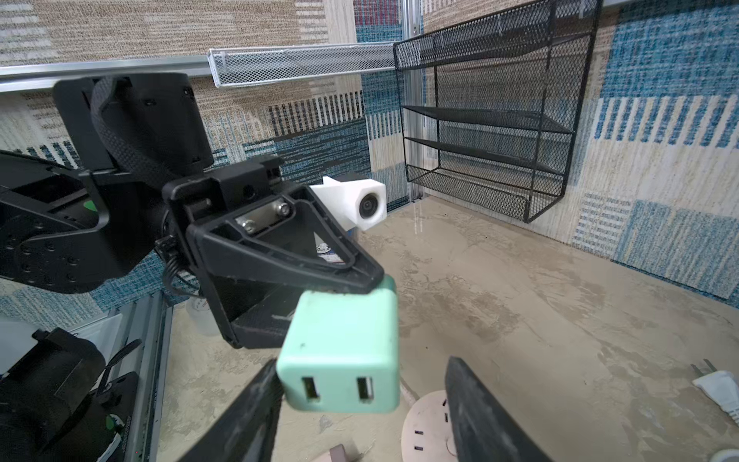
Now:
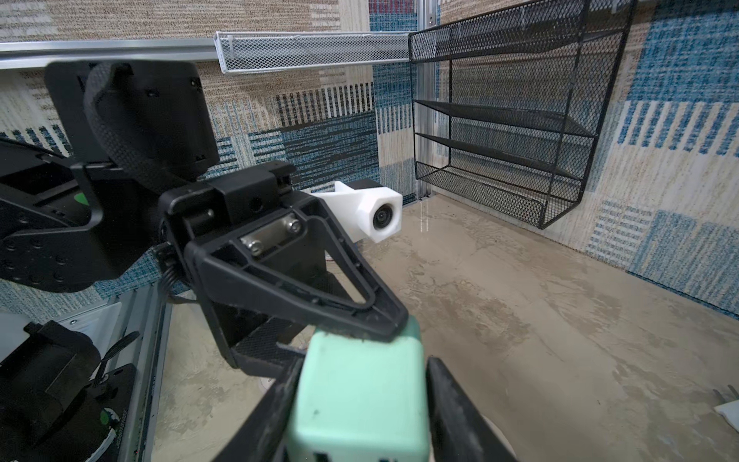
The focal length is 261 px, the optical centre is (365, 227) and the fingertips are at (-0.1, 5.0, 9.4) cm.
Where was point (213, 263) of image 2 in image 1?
[212, 238]
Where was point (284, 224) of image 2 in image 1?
[274, 207]
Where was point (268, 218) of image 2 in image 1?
[260, 203]
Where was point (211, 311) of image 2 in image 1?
[212, 287]
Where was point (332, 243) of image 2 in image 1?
[318, 221]
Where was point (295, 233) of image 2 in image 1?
[284, 215]
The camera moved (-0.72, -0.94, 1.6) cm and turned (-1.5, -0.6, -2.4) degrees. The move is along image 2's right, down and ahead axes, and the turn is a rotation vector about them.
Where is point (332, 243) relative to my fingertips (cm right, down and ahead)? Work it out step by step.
Match in image 1: (318, 221)
Lens distortion: small, but non-square pixels can throw off triangulation
Estimated depth ≈ 12.6 cm
Right of the camera = (x - centre x) * depth / focal length = (332 - 365) * 12.6 / 261 = -1.6 cm
Down from the camera = (y - centre y) * depth / focal length = (243 - 227) * 12.6 / 261 = 0.8 cm
From the fingertips = (right, down, depth) - fingertips = (-1.6, 0.8, 12.6) - (-0.1, 5.0, 9.4) = (-1.5, -4.2, 3.2) cm
Between the fingers? no
